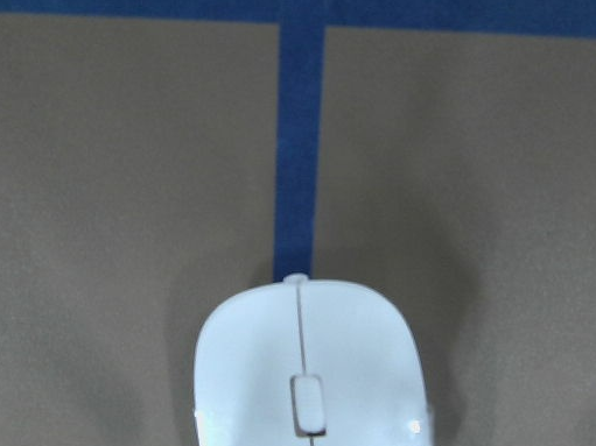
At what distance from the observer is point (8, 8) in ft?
0.397

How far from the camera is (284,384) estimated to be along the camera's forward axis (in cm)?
12.7

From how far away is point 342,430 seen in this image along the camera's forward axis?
126 millimetres

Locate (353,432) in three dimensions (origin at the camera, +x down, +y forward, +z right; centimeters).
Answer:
(5.0, 12.6, 1.3)

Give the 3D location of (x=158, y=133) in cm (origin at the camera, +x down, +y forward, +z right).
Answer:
(-2.1, 12.9, -3.3)

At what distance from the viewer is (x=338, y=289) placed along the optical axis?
12.7 cm

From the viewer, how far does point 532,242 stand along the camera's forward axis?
0.442 ft

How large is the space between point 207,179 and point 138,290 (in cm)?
3.6

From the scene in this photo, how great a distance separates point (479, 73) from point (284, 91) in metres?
0.044

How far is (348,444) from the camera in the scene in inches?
5.00

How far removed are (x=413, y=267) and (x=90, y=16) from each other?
0.095 meters

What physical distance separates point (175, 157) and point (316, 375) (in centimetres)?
6.2

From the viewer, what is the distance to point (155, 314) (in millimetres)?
145

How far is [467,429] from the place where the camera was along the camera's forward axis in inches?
6.07

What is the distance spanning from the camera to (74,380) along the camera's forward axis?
0.500 ft

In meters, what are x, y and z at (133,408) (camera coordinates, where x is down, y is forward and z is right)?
(0.053, 0.155, -0.047)

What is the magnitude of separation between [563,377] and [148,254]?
0.118m

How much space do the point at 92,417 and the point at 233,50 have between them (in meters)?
0.110
